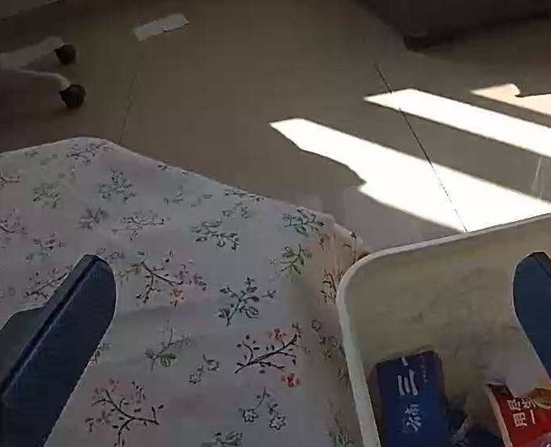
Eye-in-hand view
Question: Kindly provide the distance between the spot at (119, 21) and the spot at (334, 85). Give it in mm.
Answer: 912

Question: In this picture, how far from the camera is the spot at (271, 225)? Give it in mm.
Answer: 407

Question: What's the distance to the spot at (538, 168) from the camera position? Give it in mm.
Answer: 740

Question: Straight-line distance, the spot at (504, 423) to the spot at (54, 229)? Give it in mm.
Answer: 446

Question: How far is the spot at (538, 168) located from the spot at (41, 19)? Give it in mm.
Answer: 1745

